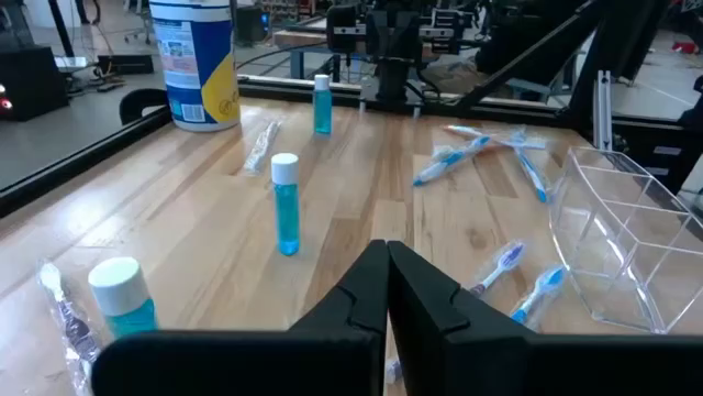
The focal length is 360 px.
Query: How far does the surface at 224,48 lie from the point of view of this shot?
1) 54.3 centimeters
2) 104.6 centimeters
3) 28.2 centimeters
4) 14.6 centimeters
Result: 1)
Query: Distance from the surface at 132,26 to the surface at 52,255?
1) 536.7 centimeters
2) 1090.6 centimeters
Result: 1)
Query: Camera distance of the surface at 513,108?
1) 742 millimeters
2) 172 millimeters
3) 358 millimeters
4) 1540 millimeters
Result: 1)
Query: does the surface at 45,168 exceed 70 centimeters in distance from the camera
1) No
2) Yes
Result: 1)
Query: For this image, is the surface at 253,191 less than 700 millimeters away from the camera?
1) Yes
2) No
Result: 1)
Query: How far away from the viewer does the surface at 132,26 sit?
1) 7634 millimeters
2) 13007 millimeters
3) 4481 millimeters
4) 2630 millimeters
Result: 3)
